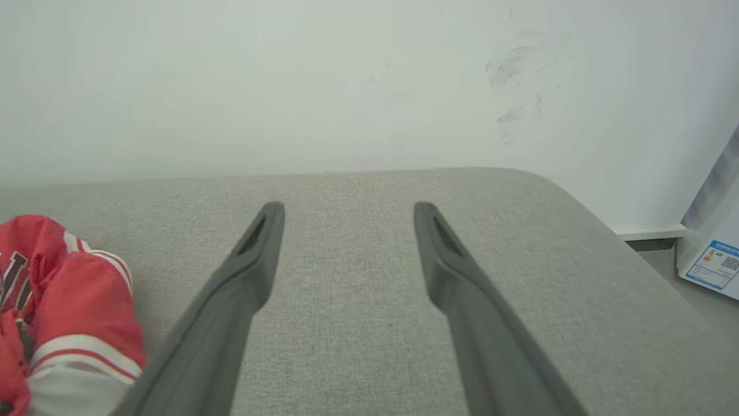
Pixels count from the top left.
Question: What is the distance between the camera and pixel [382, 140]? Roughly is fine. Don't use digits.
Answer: sixty-one centimetres

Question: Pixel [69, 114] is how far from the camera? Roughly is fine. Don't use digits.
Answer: fifty-two centimetres

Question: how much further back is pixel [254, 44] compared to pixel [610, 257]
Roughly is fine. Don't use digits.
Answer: sixteen centimetres

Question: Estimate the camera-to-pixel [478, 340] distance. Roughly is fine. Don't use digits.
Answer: seven centimetres

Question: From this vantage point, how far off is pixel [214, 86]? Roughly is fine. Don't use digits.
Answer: fifty-three centimetres

